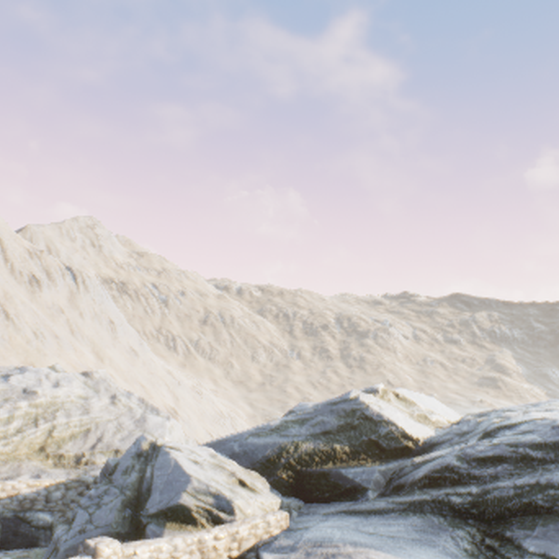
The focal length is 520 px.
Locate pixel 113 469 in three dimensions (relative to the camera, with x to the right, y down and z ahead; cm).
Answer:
(-557, 648, 1986)

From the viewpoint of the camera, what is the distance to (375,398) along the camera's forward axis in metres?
23.0

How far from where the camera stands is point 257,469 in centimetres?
2083

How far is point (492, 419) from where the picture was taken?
19.9 metres

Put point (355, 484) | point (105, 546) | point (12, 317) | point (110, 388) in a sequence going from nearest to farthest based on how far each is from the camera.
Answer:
point (105, 546) < point (355, 484) < point (110, 388) < point (12, 317)

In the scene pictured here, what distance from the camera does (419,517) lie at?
15.8 meters

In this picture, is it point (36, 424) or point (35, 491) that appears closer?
point (35, 491)

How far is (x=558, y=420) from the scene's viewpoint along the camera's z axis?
1630 cm

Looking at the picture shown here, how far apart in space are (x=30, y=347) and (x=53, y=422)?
39.7m

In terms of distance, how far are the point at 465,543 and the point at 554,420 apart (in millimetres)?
5298

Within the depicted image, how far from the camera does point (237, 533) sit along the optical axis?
16271mm

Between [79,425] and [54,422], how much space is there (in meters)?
1.29

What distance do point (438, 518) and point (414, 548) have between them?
6.84ft

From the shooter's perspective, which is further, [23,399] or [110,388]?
[110,388]

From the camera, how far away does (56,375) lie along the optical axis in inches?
1279

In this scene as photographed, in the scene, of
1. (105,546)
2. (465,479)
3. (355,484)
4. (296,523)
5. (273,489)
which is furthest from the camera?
(273,489)

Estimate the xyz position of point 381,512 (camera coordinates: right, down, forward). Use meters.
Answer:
(3.33, 7.17, 16.95)

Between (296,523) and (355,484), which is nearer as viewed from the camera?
(296,523)

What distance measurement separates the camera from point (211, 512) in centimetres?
1695

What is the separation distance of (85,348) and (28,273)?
50.6 ft

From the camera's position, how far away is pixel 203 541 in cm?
1550

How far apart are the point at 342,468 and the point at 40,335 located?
56026mm

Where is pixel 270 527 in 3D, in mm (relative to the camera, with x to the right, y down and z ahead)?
(-107, 7444, 17040)
